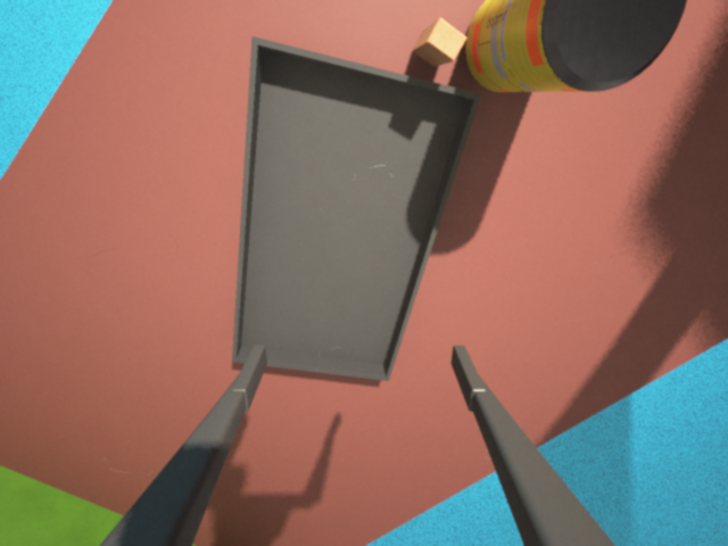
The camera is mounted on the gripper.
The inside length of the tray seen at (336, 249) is 0.27 metres.
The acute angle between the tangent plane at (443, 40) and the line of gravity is 90 degrees.
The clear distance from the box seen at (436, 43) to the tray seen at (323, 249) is 0.01 metres.
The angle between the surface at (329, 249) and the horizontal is 0 degrees.
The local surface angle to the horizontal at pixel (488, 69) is 90 degrees.
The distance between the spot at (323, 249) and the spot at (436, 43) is 0.18 metres.
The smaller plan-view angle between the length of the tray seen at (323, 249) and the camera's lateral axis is 78 degrees.
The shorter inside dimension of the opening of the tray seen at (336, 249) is 0.16 metres.
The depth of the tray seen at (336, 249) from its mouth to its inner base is 0.02 metres.
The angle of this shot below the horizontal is 63 degrees.
